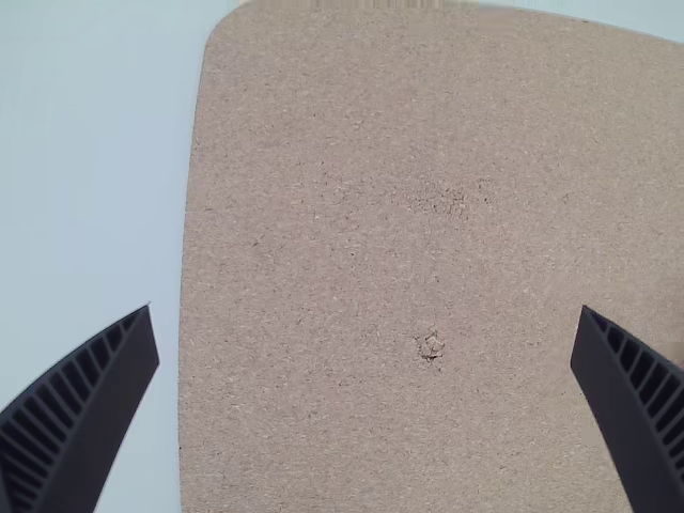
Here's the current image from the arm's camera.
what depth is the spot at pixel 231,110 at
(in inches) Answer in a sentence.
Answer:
The spot at pixel 231,110 lies at roughly 11.2 in from the camera.
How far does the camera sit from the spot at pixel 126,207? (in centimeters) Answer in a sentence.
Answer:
From where the picture was taken, the spot at pixel 126,207 is about 27.7 cm away.
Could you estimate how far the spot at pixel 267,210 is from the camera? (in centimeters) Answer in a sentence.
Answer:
Looking through the camera, the spot at pixel 267,210 is about 28.0 cm away.
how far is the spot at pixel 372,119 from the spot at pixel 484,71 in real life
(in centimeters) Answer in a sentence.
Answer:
The segment joining the spot at pixel 484,71 and the spot at pixel 372,119 has a length of 6.8 cm.
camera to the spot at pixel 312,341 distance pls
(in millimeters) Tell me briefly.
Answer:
The spot at pixel 312,341 sits 273 mm from the camera.
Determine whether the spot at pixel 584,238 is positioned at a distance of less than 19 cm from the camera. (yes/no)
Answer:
no
